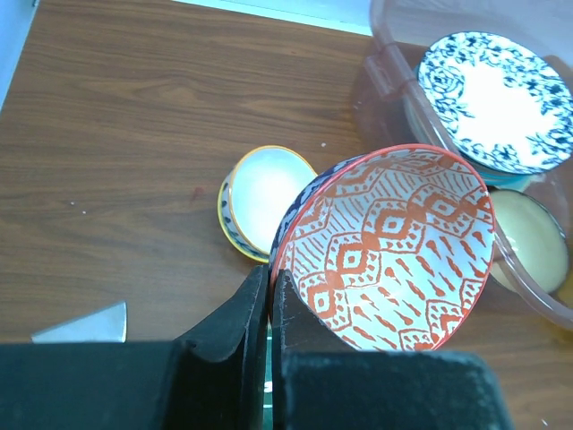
Question: Is it point (x=536, y=350) or point (x=320, y=306) that's farther from the camera? Use a full sentence.
Answer: Depth comparison of point (x=536, y=350) and point (x=320, y=306): the farther is point (x=536, y=350).

Question: How far away does point (x=505, y=396) sit from the point where this was shot in m? Use a full sentence.
Answer: Point (x=505, y=396) lies at roughly 0.405 meters from the camera.

Question: Need depth of point (x=81, y=337) from the camera. [m] Use a full sentence.
Answer: Point (x=81, y=337) appears at a camera distance of 0.345 meters.

Question: Point (x=304, y=331) is how far from the camera in m? Use a full sentence.
Answer: Looking through the camera, point (x=304, y=331) is about 0.080 meters away.

Question: Does point (x=397, y=230) lie farther from the camera than point (x=33, y=61)? Yes or no?
Answer: no

